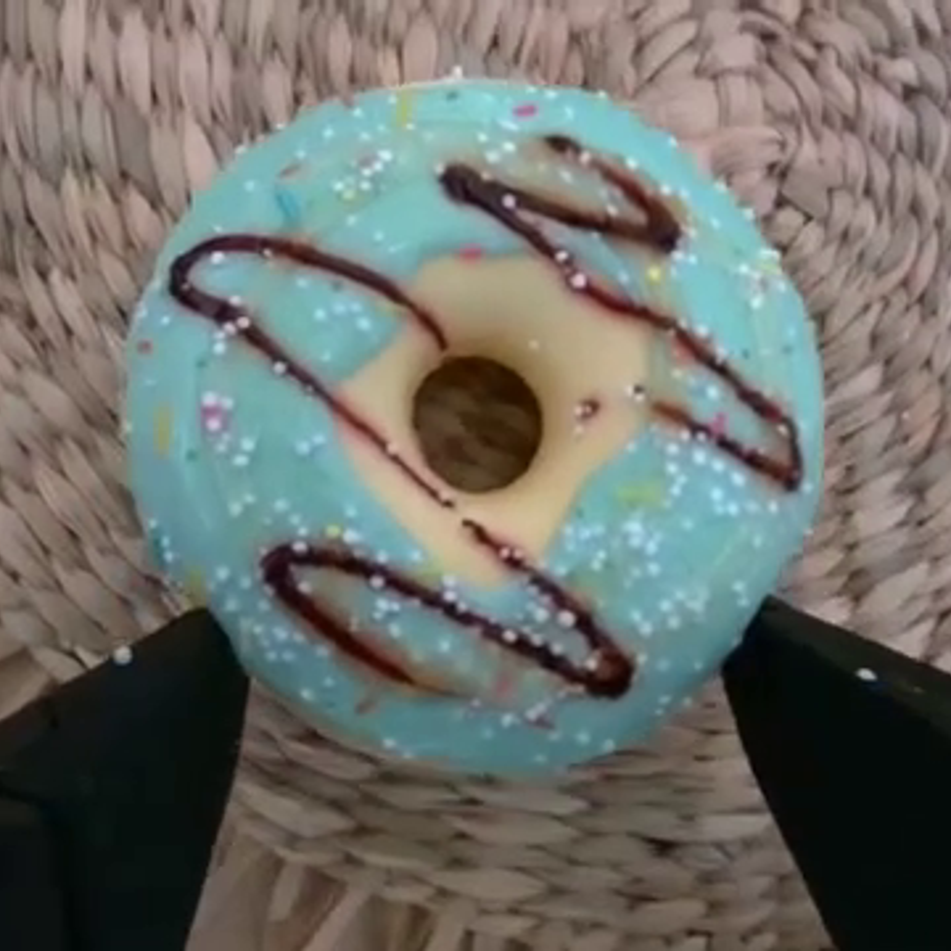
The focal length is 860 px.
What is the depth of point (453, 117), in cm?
8.6
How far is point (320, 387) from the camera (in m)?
0.083
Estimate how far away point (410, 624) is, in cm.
8.3
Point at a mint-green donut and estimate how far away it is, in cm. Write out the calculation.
Location: (511, 672)
Opposite edges: (225, 170), (717, 661)
Span in the image = sqrt((717 - 225)**2 + (661 - 170)**2) = 695 px
True span ~ 7.3 cm
Depth = focal length * true span / span in the image = 860 * 7.3 / 695 = 9.0 cm
